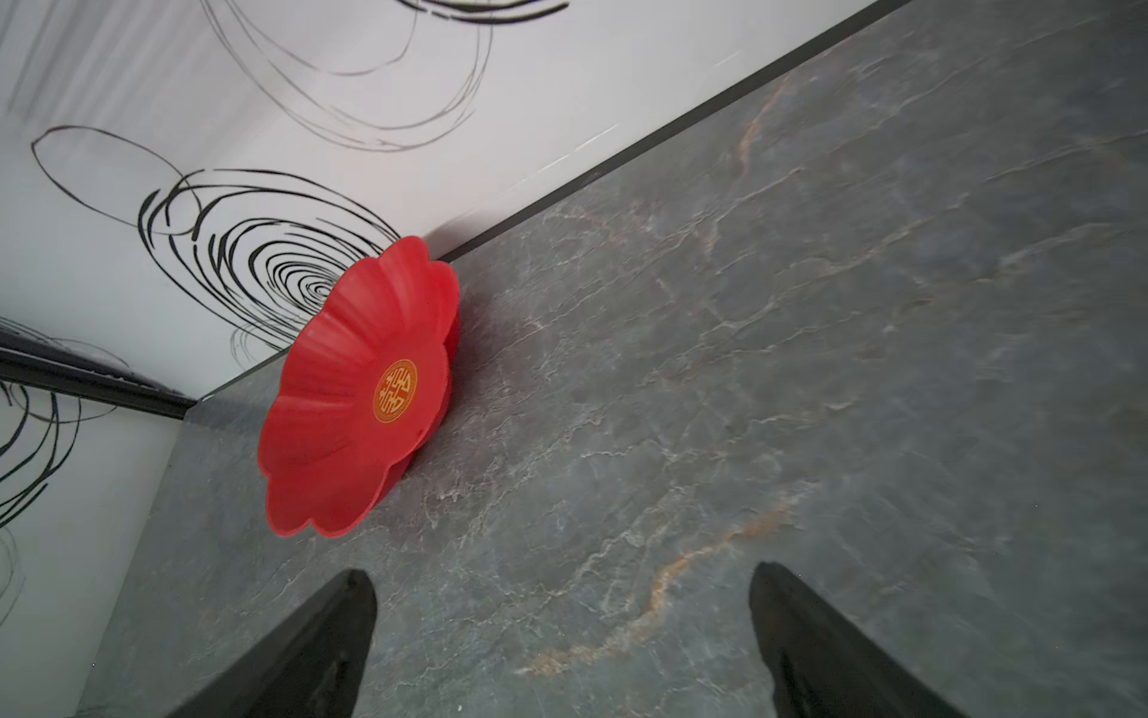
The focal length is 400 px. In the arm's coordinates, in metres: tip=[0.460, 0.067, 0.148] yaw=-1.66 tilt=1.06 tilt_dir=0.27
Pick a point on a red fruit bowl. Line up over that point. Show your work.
Red fruit bowl: at (365, 382)
Spot straight below the gripper: (712, 588)
Offset right in the picture ≈ -0.324 m
Offset up in the picture ≈ 0.176 m
Picture right, in the arm's axes = (cos(yaw), sin(yaw)) = (cos(-1.66), sin(-1.66)) = (-0.089, -0.996)
Picture up, in the arm's axes = (-sin(yaw), cos(yaw)) = (0.996, -0.089)
Move = offset right · picture right + offset up · picture up = -0.324 · (-0.089, -0.996) + 0.176 · (0.996, -0.089) = (0.204, 0.307) m
Target = tip + move = (0.460, 0.067) + (0.204, 0.307) = (0.664, 0.374) m
Length of the move = √(0.204² + 0.307²) = 0.369 m
Lined up before the move (within 0.02 m)? 0.369 ≥ 0.02, so no
